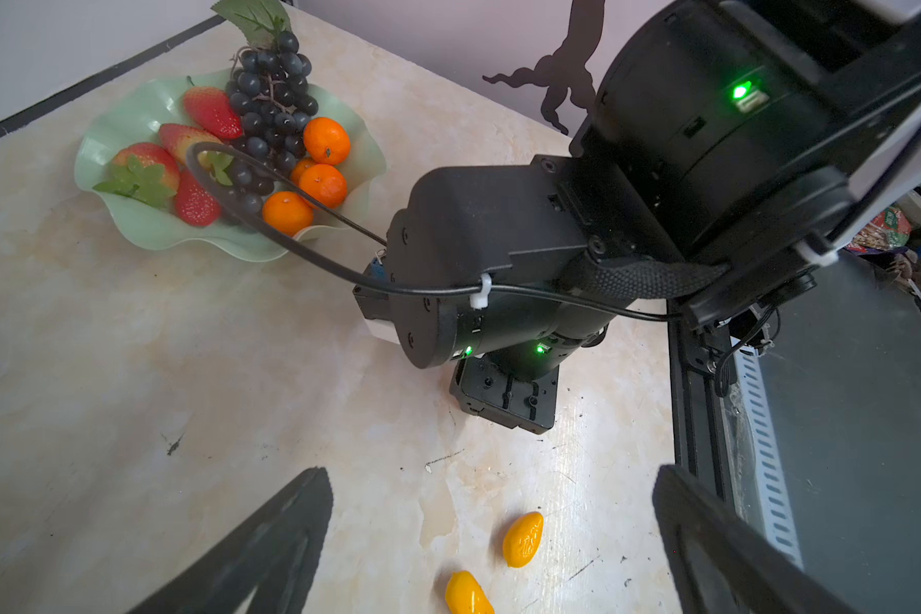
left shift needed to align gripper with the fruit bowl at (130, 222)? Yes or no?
yes
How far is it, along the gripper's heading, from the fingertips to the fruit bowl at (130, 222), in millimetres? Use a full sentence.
Measured along the approach axis, the fingertips are short of the fruit bowl at (130, 222) by 188mm.
